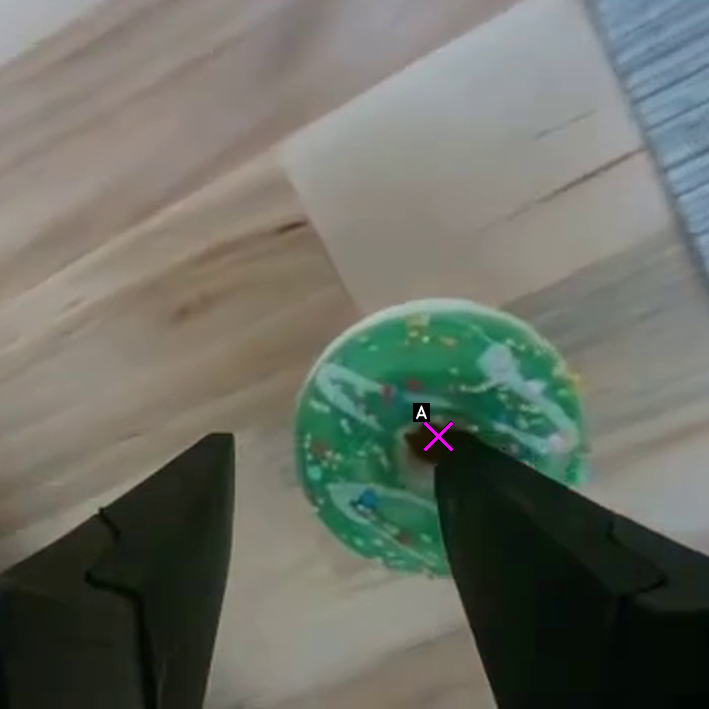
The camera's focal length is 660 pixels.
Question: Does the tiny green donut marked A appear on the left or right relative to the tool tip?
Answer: right

